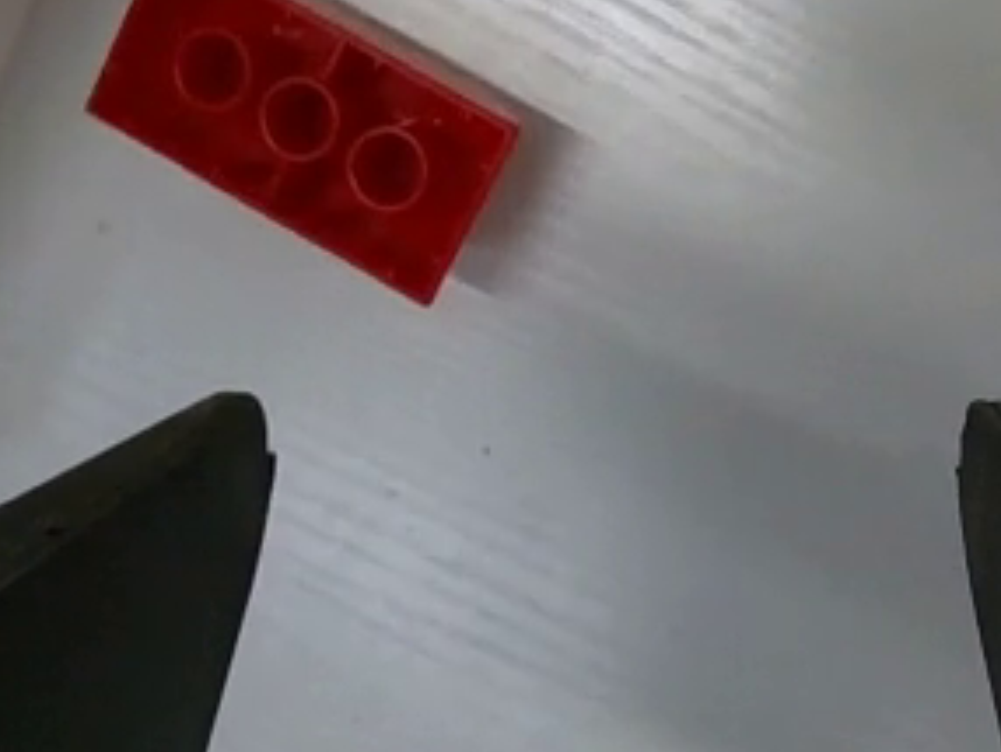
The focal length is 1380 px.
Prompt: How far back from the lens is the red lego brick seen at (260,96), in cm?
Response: 21.6 centimeters

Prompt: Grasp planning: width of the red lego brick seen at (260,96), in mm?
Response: 32 millimeters

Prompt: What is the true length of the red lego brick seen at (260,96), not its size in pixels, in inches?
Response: 2.5 inches

